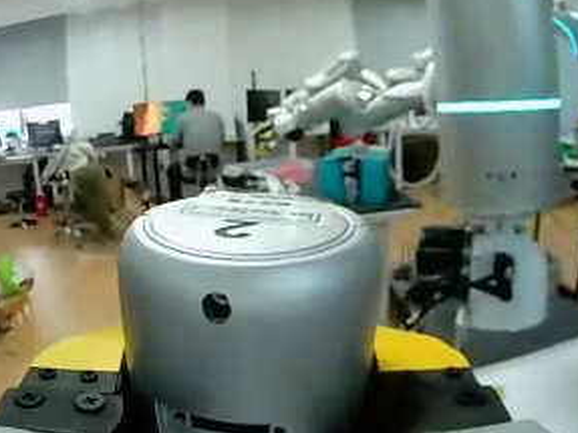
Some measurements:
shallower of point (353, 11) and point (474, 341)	point (474, 341)
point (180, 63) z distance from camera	4.45 m
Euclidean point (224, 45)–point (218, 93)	0.55 m
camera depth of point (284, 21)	4.41 m
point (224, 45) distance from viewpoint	4.43 m
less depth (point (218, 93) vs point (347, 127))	point (347, 127)
